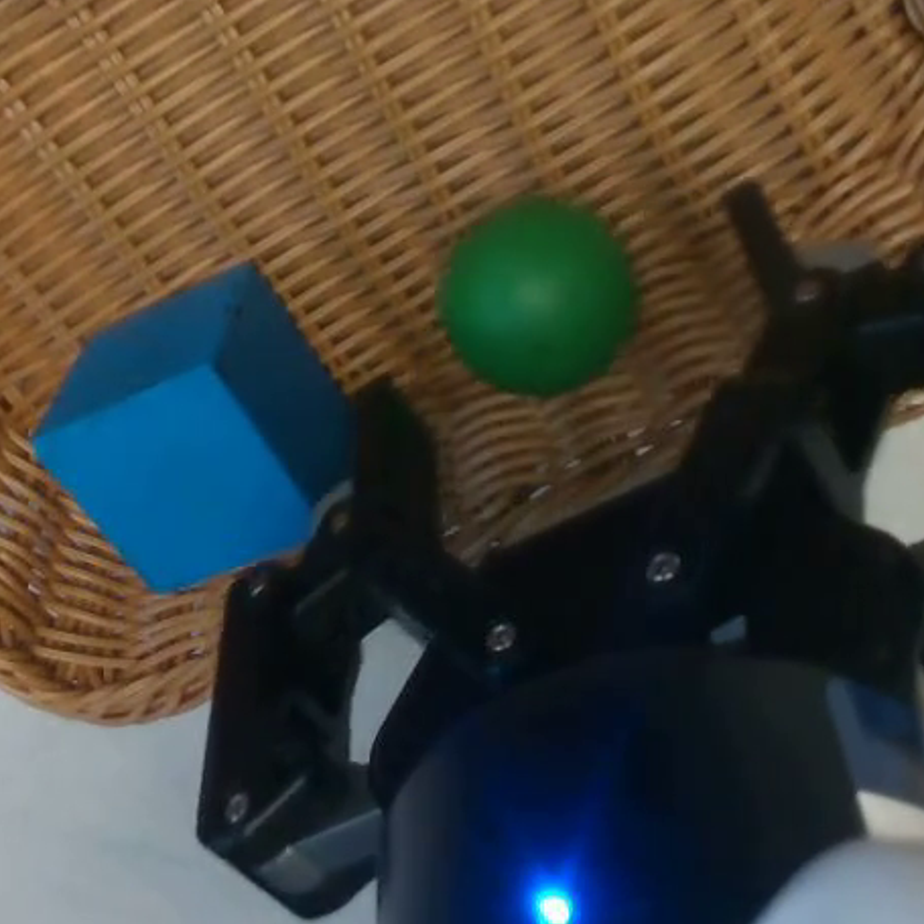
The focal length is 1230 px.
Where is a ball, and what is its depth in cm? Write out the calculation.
Position in the image: (537, 295)
Edge pixels: (457, 354), (622, 243)
Size in pixels = √((622 - 457)² + (354 - 243)²) = 199 px
Actual size ≈ 4.4 cm
Depth = focal length · actual size / size in pixels = 1230 · 4.4 / 199 = 27.2 cm
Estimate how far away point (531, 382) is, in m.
0.279
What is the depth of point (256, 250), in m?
0.299
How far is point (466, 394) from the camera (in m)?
0.308
